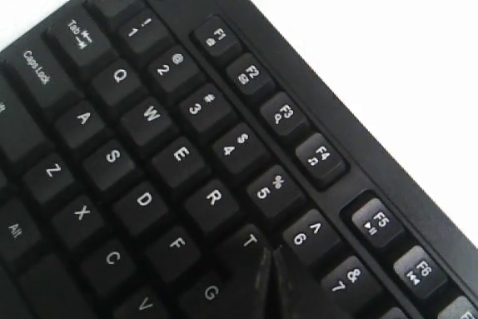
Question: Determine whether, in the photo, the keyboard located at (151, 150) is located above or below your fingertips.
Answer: The keyboard located at (151, 150) appears above the fingertips in the photo.

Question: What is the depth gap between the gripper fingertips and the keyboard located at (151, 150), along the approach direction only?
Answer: Around 0.037 m to go.

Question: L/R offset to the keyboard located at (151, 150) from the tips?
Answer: Something like 0.041 m left.

